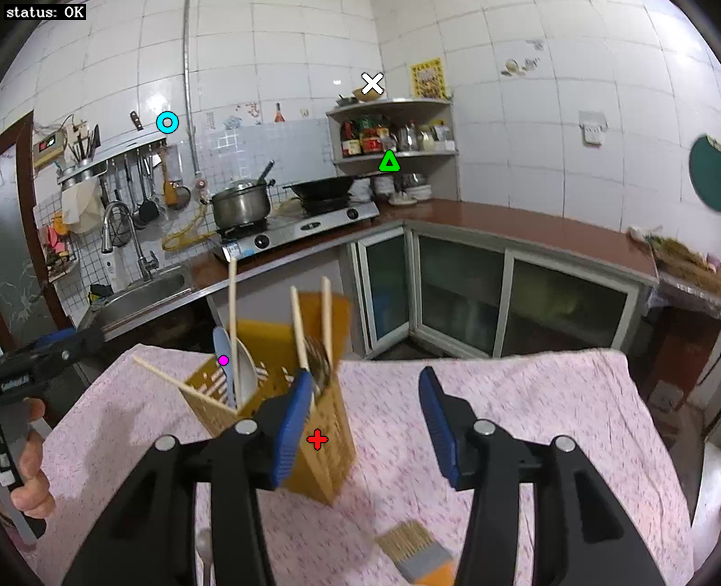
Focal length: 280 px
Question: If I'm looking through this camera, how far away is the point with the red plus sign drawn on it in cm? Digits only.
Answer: 20.5

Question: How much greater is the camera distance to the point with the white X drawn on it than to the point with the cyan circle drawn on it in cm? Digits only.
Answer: 62.9

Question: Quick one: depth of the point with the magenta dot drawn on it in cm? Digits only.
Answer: 28.0

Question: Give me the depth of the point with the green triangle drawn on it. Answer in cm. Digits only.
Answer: 172.5

